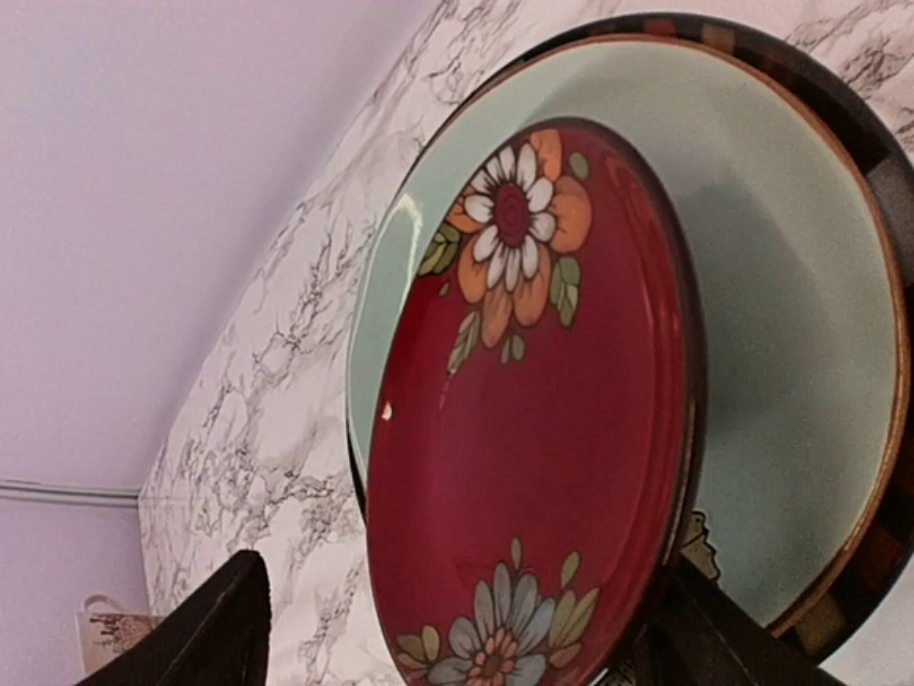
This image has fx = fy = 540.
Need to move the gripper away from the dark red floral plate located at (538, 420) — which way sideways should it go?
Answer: left
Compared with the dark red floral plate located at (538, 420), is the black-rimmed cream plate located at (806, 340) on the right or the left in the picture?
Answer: right
